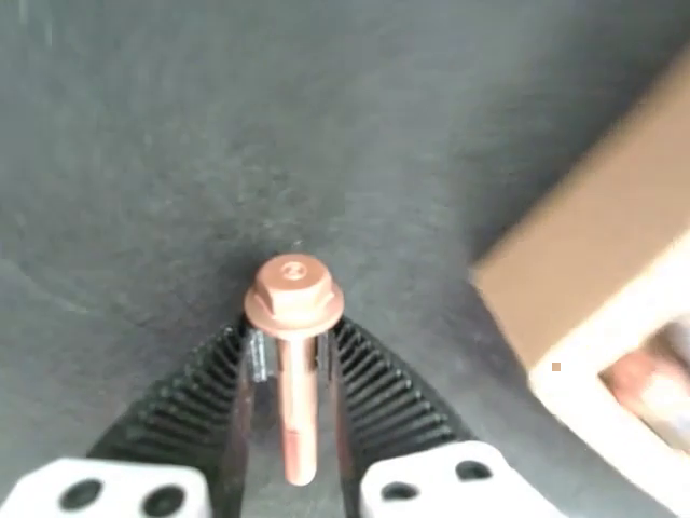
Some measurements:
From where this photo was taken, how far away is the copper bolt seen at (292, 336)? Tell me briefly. 104 millimeters, roughly.
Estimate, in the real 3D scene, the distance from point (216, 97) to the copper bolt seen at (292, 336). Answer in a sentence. It's about 51 millimeters.
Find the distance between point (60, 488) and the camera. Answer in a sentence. That's 69 millimeters.
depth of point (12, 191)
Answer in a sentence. Point (12, 191) sits about 105 millimeters away.
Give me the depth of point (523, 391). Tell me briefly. 149 millimeters.
